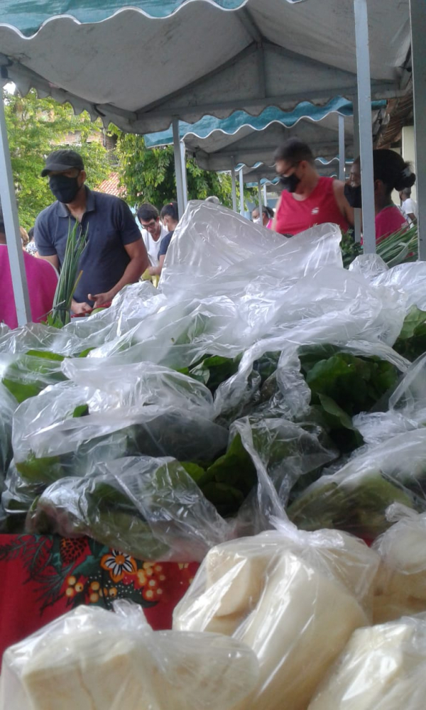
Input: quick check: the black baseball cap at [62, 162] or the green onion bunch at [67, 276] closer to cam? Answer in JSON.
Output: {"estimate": "green onion bunch"}
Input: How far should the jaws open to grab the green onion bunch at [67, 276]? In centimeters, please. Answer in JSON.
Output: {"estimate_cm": 8.1}
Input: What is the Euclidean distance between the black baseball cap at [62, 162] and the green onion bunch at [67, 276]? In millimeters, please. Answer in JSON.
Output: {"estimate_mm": 1136}
